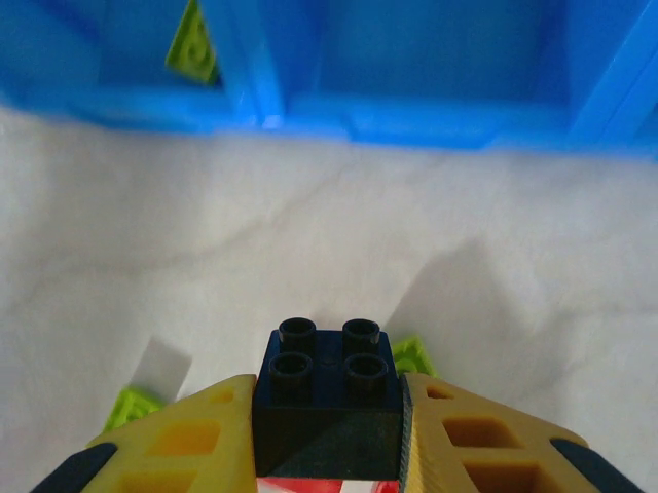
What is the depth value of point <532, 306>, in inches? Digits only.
9.1
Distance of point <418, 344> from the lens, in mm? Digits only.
221
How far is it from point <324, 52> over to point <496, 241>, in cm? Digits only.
15.3
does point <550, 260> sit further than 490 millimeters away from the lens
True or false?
false
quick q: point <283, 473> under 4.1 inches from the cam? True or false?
true
